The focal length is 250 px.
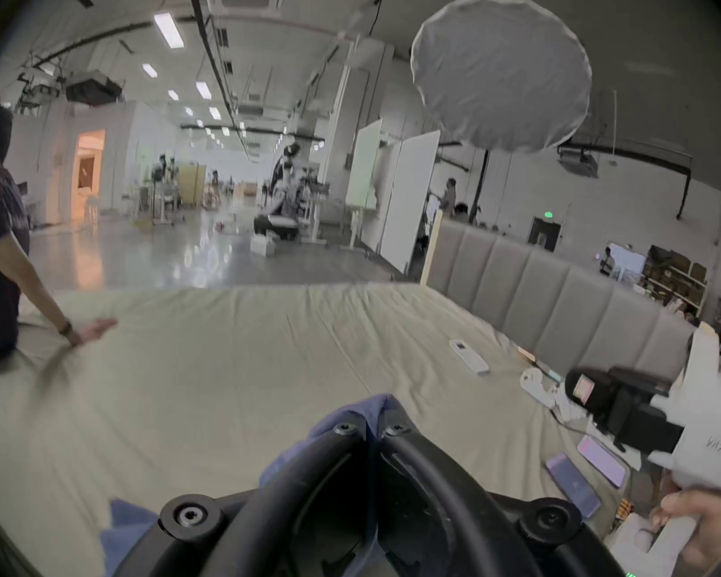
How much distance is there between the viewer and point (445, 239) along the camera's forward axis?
1101 mm

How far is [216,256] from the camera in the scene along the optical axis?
9.034ft

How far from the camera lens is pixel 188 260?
8.146ft

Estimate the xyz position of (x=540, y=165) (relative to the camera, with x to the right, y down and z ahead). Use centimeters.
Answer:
(504.2, -358.8, 553.0)

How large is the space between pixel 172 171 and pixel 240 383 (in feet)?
22.149

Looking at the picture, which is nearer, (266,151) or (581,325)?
(581,325)

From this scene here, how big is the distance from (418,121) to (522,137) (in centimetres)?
638.4

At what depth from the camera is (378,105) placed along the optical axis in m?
5.278

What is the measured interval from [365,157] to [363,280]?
234.9 cm

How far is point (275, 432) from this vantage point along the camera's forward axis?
0.357 meters

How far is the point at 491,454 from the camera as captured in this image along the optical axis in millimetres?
360

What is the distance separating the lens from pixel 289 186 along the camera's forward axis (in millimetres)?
3673

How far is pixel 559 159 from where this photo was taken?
4.966m

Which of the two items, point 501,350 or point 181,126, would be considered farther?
point 181,126

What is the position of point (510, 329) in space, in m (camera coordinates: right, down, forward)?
(0.539, 0.141, 0.804)

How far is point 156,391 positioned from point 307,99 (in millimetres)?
7685

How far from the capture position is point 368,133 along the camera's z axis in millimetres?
3820

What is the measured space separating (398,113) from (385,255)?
4.639 metres

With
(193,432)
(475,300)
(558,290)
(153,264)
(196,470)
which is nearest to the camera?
(196,470)

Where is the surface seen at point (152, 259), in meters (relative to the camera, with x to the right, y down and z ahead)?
(-2.445, -0.368, 2.352)

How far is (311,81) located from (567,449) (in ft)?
25.752

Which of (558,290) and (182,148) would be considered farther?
(182,148)

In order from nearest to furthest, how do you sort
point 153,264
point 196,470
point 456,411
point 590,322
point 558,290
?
1. point 196,470
2. point 456,411
3. point 590,322
4. point 558,290
5. point 153,264
